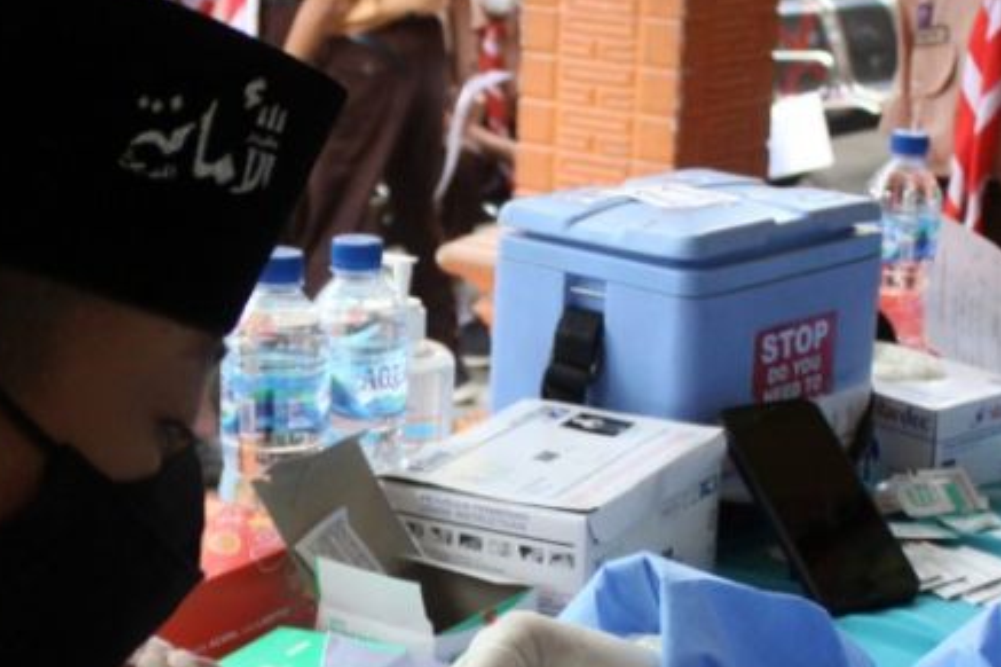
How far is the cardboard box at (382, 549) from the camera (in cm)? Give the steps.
Opposite edges: (268, 469), (466, 642)
Real size: about 26.6 cm
Size in pixels = sqrt((466 - 268)^2 + (642 - 469)^2) = 263 px
Focal length: about 2120 px
Depth = focal length * real size / size in pixels = 2120 * 26.6 / 263 = 214.4 cm
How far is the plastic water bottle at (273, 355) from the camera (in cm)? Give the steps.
Opposite edges: (288, 247), (230, 494)
Real size: about 33.0 cm
Size in pixels = sqrt((288 - 230)^2 + (494 - 247)^2) = 254 px
Depth = focal length * real size / size in pixels = 2120 * 33.0 / 254 = 275.4 cm
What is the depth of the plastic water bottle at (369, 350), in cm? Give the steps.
Opposite edges: (376, 237), (376, 467)
Real size: about 30.1 cm
Size in pixels = 467 - 237 = 230 px
Depth = focal length * real size / size in pixels = 2120 * 30.1 / 230 = 277.4 cm
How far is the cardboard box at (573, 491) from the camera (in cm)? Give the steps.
Opposite edges: (380, 476), (717, 527)
Real size: about 36.6 cm
Size in pixels = sqrt((717 - 380)^2 + (527 - 476)^2) = 341 px
Depth = focal length * real size / size in pixels = 2120 * 36.6 / 341 = 227.5 cm
